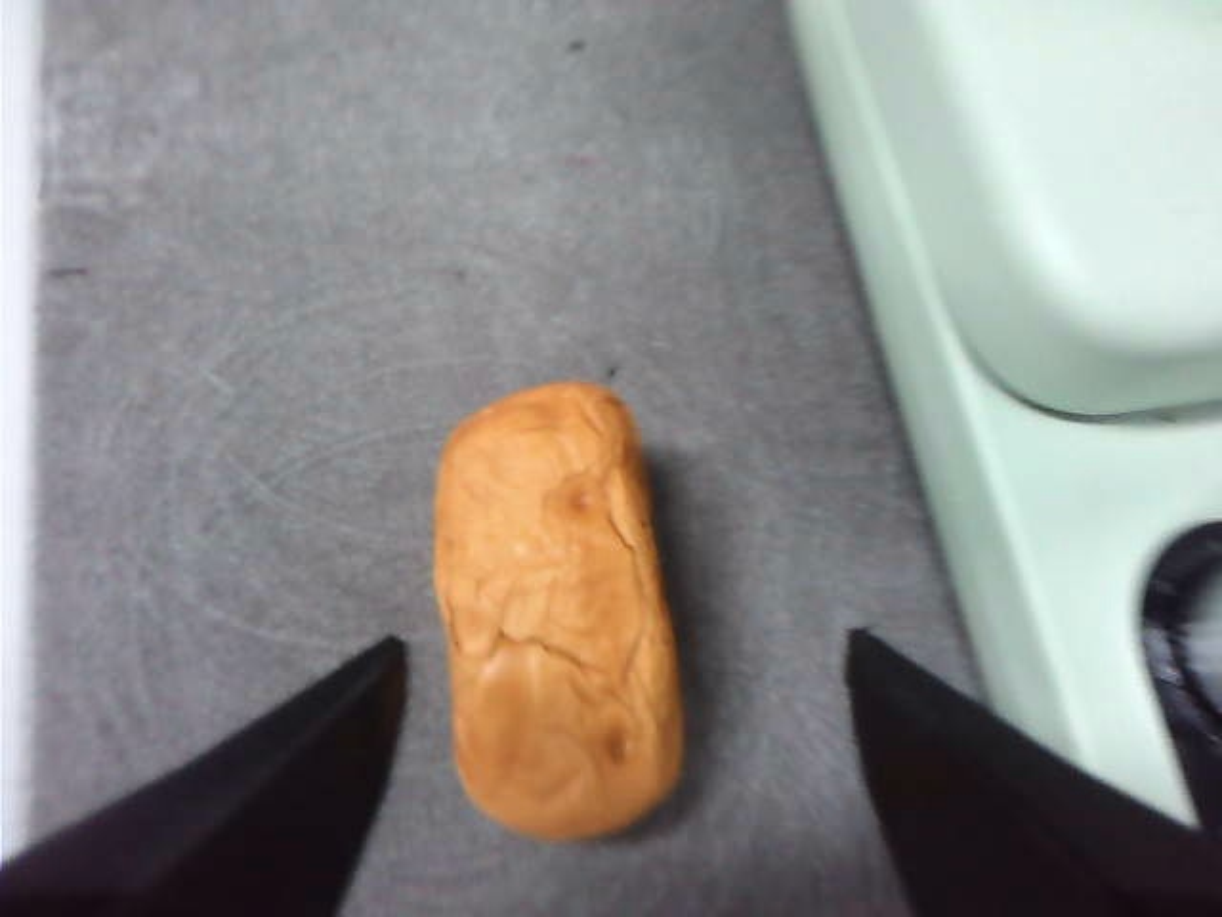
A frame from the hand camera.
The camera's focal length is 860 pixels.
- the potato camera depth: 0.162 m
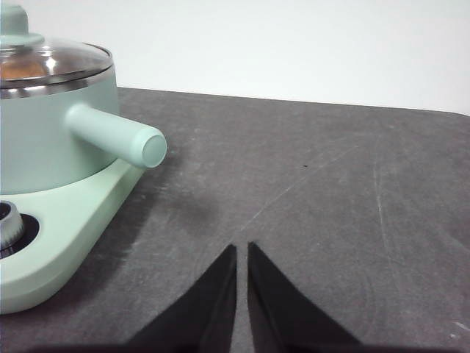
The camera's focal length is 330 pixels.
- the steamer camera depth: 0.262 m
